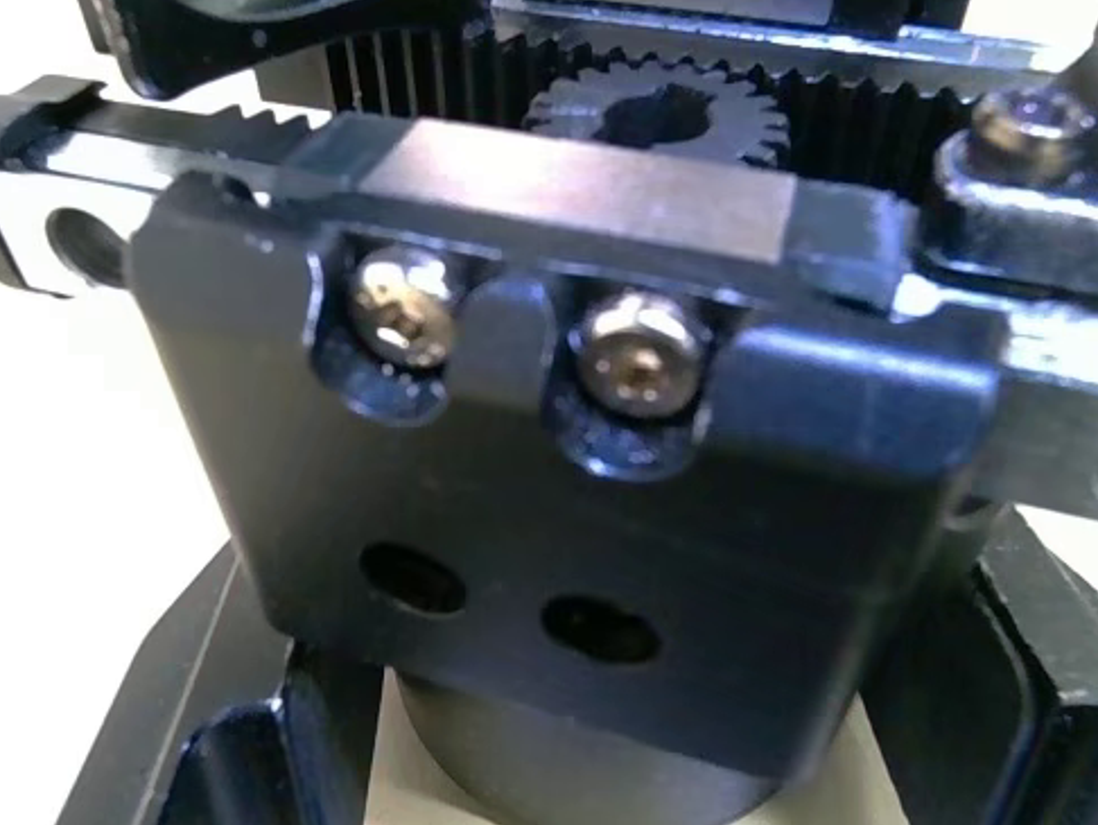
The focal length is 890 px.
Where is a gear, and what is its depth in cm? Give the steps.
Position in the image: (656, 107)
Opposite edges: (548, 88), (787, 124)
Apparent size = √((787 - 548)² + (124 - 88)²) = 242 px
Physical size ≈ 1.6 cm
Distance from the camera = focal length × physical size / apparent size = 890 × 1.6 / 242 = 5.9 cm
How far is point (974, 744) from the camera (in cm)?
6.4
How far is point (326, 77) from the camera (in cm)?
7.0
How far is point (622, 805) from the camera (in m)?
0.072
